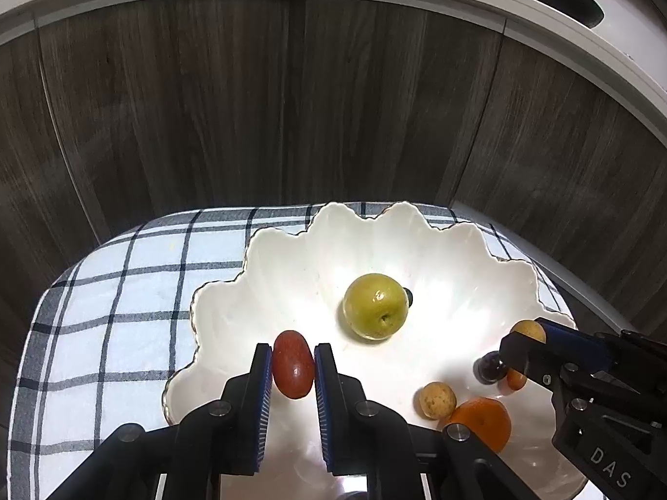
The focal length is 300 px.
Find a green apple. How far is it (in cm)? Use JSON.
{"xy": [375, 304], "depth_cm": 19.6}
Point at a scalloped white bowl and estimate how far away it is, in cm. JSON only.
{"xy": [470, 295], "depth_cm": 22.6}
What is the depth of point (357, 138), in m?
0.516
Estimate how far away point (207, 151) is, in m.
0.480
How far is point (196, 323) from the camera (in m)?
0.160
